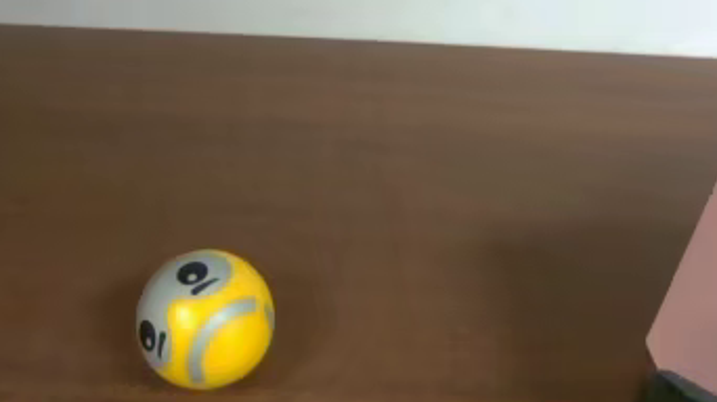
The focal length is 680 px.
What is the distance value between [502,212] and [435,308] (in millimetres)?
97

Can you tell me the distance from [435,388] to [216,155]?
0.722 feet

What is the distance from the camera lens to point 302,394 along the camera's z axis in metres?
0.300

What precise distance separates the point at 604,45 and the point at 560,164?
21.1 centimetres

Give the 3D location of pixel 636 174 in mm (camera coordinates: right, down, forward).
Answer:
(182, -18, 460)

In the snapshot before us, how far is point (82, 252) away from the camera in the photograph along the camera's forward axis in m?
0.363

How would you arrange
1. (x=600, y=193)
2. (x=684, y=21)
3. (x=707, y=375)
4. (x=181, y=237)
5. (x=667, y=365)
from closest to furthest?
(x=707, y=375) < (x=667, y=365) < (x=181, y=237) < (x=600, y=193) < (x=684, y=21)

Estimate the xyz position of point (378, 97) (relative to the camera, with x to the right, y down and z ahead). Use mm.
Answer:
(15, -81, 527)

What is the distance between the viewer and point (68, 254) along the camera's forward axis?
36.0 centimetres

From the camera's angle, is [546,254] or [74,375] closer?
[74,375]

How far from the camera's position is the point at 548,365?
1.063ft

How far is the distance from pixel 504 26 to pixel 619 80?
0.109 metres

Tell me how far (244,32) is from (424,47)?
164 millimetres

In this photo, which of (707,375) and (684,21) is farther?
(684,21)

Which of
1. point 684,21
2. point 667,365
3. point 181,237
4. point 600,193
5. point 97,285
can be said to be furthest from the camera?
point 684,21

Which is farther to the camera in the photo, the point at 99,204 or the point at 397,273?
the point at 99,204

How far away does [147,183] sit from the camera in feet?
1.373

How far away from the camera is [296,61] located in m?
0.572

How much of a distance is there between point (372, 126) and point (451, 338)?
20.0 centimetres

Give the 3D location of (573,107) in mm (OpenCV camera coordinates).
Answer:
(164, -72, 533)

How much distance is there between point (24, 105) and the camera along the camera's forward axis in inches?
19.15

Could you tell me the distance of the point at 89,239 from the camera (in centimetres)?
37.1

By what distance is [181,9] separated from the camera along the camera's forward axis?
0.598m
